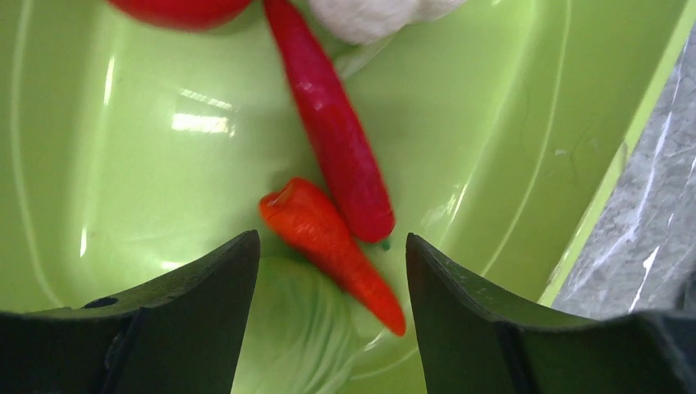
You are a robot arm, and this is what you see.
What side-to-side motion aligns the claw with the pepper located at (300, 215)? left: 0.7 inches
I need the approach-axis distance from the fingertips to the pepper located at (300, 215). 1.3 inches
